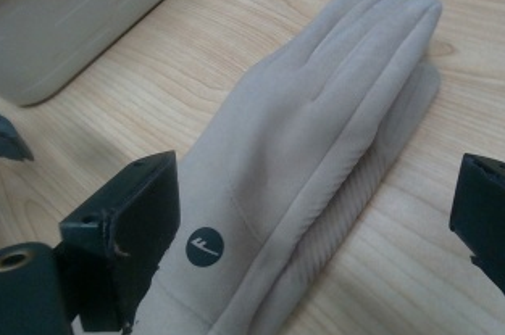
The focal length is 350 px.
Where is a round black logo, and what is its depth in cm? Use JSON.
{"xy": [205, 240], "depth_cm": 13.3}
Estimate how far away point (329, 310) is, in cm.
14.4
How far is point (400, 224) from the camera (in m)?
0.16
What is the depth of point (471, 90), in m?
0.19
